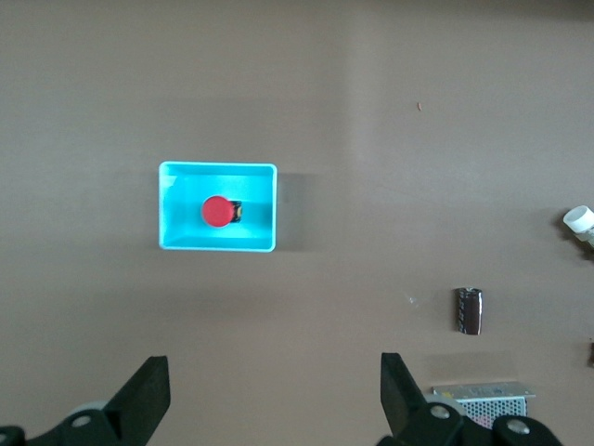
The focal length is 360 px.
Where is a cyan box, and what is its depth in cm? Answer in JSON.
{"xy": [217, 167], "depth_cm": 46.4}
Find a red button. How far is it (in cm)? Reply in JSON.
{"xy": [216, 212], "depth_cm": 43.3}
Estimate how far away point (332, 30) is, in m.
0.495
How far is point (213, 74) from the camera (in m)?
0.501
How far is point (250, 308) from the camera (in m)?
0.522
